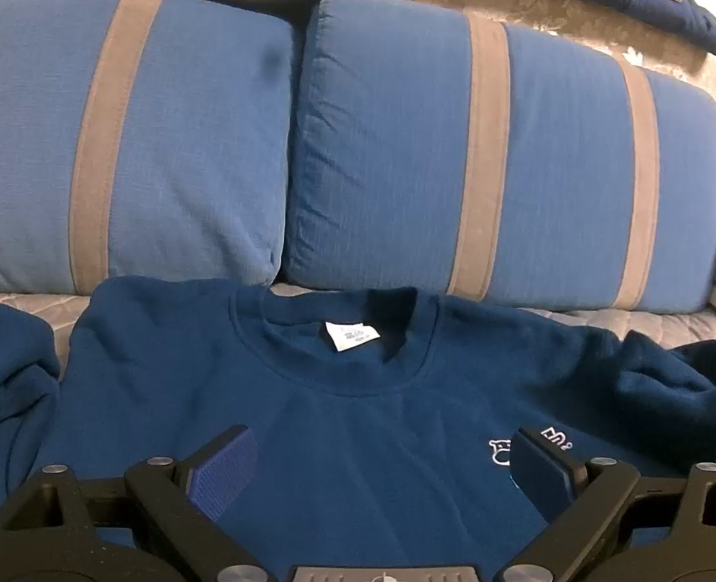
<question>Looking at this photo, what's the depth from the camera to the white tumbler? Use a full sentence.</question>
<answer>I don't see the white tumbler anywhere in the frame.</answer>
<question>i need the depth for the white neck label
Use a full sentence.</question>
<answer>The range from the camera to the white neck label is 40.2cm.</answer>
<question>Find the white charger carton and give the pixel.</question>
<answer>I can't answer that: there isn't a white charger carton in the photo.</answer>
